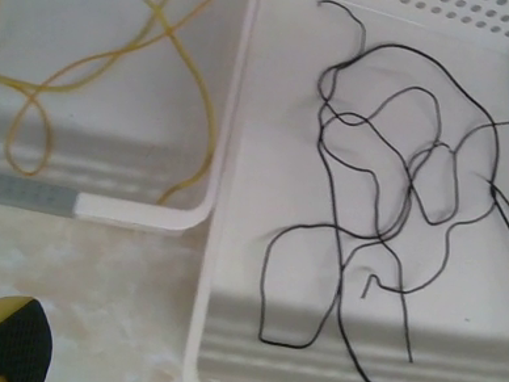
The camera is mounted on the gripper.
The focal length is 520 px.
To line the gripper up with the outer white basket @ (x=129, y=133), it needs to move twelve centimetres to the left.
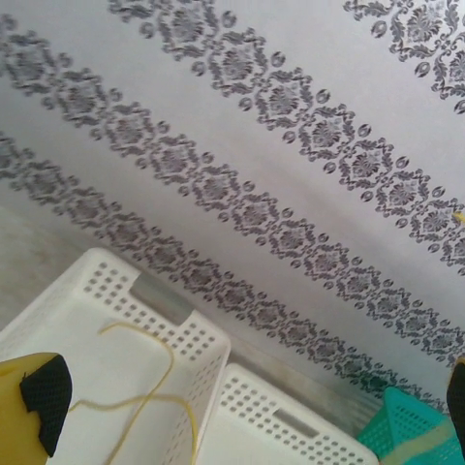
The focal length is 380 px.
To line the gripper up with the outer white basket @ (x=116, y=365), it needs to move seventeen centimetres to the left.
